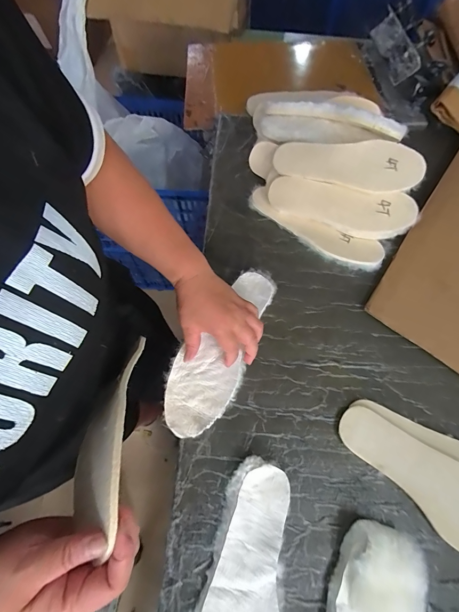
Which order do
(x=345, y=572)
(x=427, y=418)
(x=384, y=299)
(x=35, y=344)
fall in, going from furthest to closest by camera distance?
(x=384, y=299)
(x=427, y=418)
(x=345, y=572)
(x=35, y=344)

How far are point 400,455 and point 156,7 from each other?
1.26 metres

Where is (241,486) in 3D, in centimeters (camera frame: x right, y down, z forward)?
(1.6, 22.5, 38.8)

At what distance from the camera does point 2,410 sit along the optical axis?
0.22 m

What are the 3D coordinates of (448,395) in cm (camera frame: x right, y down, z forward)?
(33.5, 13.6, 44.9)

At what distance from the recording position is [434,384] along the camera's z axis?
1.491 feet

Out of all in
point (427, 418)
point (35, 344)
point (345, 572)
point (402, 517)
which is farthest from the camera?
point (427, 418)

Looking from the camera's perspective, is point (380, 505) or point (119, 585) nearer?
point (119, 585)

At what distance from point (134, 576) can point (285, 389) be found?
3.124 feet

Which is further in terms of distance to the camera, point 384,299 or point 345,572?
point 384,299

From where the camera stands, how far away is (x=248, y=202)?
1.912 feet

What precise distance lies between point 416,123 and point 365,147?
0.34m

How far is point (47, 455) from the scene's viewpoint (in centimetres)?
30.2

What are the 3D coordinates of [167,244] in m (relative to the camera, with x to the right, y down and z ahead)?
(-0.077, -0.077, 0.390)

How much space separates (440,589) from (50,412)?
1.581ft

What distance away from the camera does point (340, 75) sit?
845 millimetres

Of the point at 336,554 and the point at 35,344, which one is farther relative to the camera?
the point at 336,554

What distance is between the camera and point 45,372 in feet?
0.78

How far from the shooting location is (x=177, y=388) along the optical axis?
43.4 centimetres

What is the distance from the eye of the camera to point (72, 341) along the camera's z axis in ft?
0.81

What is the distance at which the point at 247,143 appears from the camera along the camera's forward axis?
64.4cm

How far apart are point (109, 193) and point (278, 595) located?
49.5cm

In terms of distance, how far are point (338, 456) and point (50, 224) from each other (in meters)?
0.43
